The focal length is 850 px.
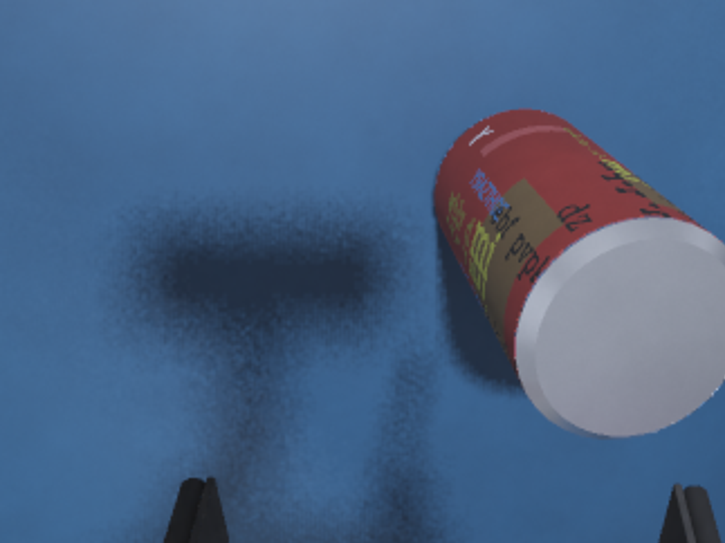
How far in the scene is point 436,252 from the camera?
338 millimetres

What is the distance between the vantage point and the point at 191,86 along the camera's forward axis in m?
0.301

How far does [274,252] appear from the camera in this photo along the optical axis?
1.085 ft

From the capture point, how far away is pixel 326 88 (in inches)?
12.04

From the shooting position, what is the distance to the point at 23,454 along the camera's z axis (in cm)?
35.5
